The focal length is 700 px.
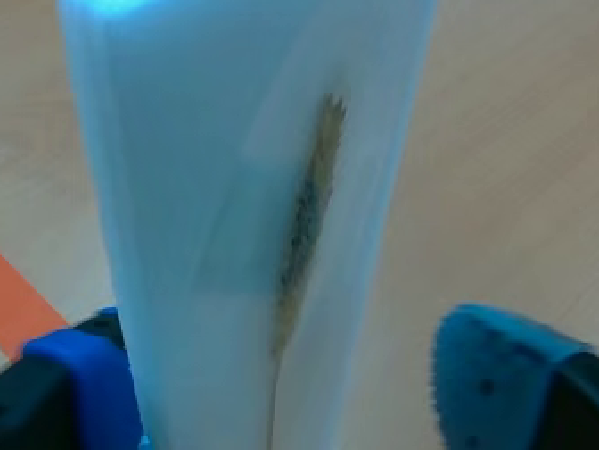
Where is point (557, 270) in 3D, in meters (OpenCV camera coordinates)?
(0.078, 0.014, 0.219)

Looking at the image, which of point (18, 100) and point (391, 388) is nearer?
point (391, 388)

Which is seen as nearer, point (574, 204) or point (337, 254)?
point (337, 254)

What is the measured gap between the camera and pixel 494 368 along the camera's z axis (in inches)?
4.56

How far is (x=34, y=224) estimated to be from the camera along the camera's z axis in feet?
0.702

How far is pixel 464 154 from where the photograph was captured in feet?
0.819

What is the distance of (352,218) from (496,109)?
17.3 cm

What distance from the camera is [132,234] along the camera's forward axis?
6.9cm

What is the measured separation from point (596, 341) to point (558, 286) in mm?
20

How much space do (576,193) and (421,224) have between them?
5.6 cm

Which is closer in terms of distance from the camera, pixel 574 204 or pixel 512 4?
pixel 574 204

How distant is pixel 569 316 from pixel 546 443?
11.0 cm

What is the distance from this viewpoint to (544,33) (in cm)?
30.1

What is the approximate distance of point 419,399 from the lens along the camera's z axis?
0.608 feet

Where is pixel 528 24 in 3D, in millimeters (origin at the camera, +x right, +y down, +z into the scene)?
(93, -81, 304)

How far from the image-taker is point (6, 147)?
0.235 m

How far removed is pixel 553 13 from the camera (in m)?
0.310
